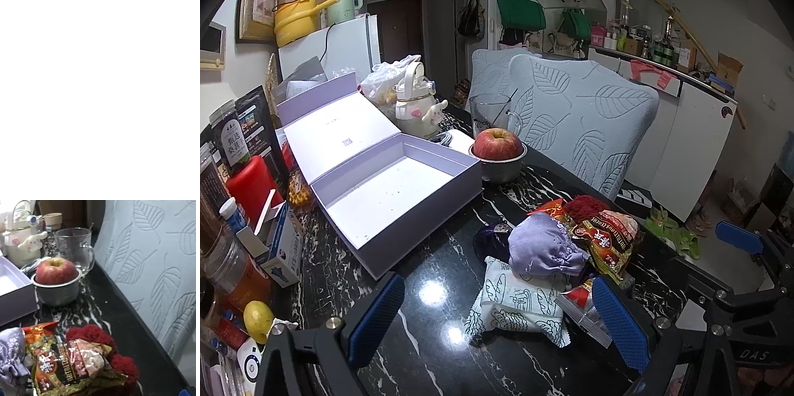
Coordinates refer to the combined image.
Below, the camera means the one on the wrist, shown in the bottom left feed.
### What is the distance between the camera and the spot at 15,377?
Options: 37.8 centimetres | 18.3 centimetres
18.3 centimetres

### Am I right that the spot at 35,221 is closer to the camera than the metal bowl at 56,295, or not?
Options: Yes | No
No

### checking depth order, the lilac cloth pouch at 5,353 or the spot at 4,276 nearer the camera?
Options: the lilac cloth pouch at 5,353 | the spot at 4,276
the lilac cloth pouch at 5,353

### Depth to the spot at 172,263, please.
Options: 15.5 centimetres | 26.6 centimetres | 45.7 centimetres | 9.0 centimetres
45.7 centimetres

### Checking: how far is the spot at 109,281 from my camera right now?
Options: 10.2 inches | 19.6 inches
19.6 inches

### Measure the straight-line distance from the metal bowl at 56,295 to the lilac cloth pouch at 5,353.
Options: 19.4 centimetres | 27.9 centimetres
19.4 centimetres

